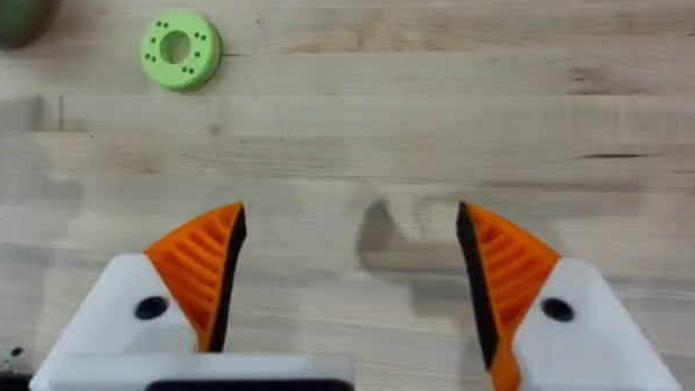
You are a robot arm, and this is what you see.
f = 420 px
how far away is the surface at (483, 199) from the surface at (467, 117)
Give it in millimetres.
about 84 mm
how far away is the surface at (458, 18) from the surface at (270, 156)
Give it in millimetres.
about 242 mm
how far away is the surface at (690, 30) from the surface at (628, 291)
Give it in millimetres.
about 251 mm
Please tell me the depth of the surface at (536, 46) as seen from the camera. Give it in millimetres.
about 414 mm
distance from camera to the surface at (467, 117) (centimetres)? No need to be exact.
about 42 cm
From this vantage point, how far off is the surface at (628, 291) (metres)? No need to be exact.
about 0.39 m
